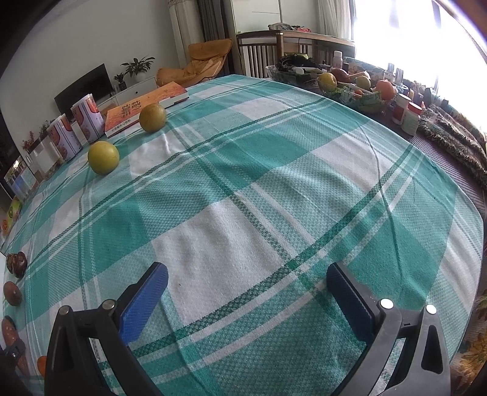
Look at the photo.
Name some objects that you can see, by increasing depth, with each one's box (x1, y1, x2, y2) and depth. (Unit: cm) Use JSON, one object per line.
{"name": "yellow-green round fruit", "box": [88, 141, 119, 175], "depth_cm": 19.2}
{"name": "yellow-green round fruit", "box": [139, 103, 167, 133], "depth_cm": 24.5}
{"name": "orange book", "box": [105, 82, 189, 137], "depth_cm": 31.2}
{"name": "fruit basket", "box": [317, 80, 391, 114], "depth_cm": 34.1}
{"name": "yellow-green round fruit", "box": [355, 76, 371, 90], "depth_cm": 38.6}
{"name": "yellow-green round fruit", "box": [317, 72, 337, 92], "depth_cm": 42.3}
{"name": "fruit basket", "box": [266, 65, 321, 93], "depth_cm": 49.1}
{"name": "tan leather armchair", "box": [156, 38, 233, 88], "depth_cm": 153.8}
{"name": "green potted plant", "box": [114, 73, 127, 91], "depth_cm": 159.7}
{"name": "green potted plant", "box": [121, 57, 155, 82], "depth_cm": 165.1}

